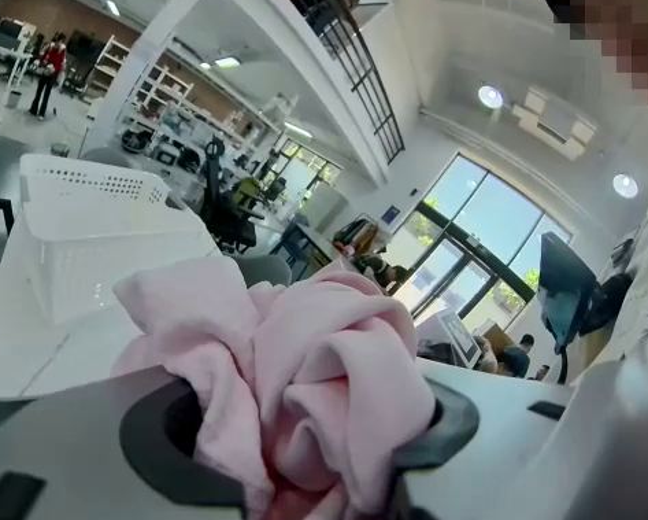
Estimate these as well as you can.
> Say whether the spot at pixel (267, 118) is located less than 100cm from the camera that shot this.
no
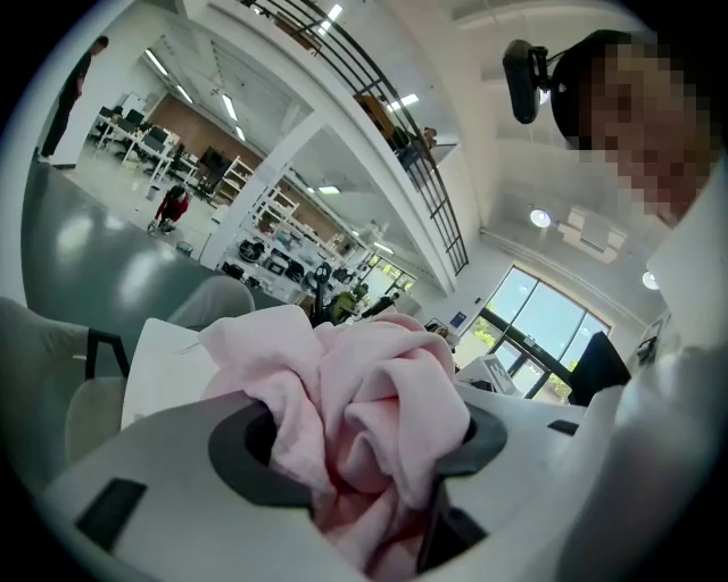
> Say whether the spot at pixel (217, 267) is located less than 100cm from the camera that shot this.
no
